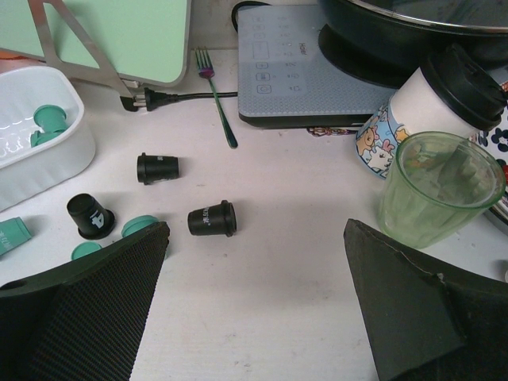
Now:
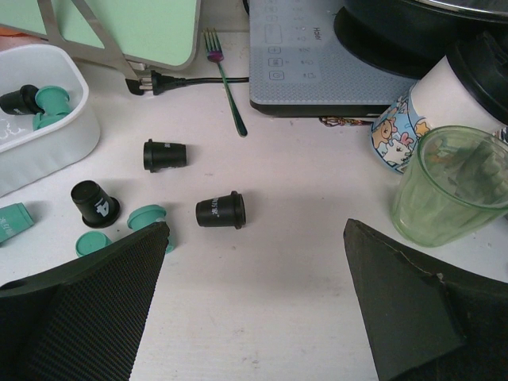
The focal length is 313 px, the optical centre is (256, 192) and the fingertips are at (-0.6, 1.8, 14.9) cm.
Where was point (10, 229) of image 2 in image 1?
[8, 243]
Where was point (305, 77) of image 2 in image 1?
[292, 90]
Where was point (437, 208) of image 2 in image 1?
[417, 210]
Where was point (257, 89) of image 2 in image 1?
[245, 102]
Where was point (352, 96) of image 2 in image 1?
[337, 106]
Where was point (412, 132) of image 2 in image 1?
[393, 139]
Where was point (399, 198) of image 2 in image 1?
[383, 202]
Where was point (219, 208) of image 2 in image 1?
[210, 217]
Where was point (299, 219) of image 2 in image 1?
[289, 226]
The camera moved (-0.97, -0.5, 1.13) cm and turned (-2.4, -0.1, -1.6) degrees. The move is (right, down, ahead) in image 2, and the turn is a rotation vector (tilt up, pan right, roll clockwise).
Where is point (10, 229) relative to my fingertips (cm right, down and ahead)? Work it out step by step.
In image 1: (8, 243)
Lens distortion: small
Without the rotation = (8, 243) rotated by (2.4, 0.1, 1.6) degrees = (9, 223)
Shift in y = 223 - 229 = -6 px, too small to triangulate
Depth ≈ 28.6 cm
Right of the camera ≈ -22.8 cm
Down from the camera ≈ 3.5 cm
From the fingertips = (right, down, depth) - fingertips = (-22.8, 3.5, 28.6) - (-0.6, 1.8, 14.9) = (-22.2, 1.7, 13.7) cm
Between the fingers? no
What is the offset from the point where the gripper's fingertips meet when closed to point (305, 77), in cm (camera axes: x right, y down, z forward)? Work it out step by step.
In image 1: (292, 90)
Lens distortion: small
Without the rotation = (292, 90) rotated by (2.4, 0.1, 1.6) degrees = (296, 76)
Shift in x = 296 - 305 = -9 px, too small to triangulate
Depth ≈ 36.2 cm
Right of the camera ≈ 5.8 cm
Down from the camera ≈ -13.4 cm
From the fingertips = (right, down, depth) - fingertips = (5.8, -13.4, 36.2) - (-0.6, 1.8, 14.9) = (6.4, -15.2, 21.3) cm
Between the fingers? no
